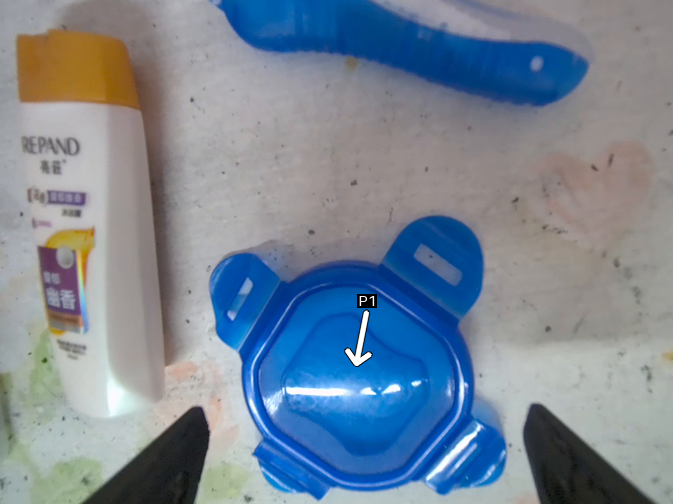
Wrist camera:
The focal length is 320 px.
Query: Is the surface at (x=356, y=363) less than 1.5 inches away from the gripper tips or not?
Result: Yes
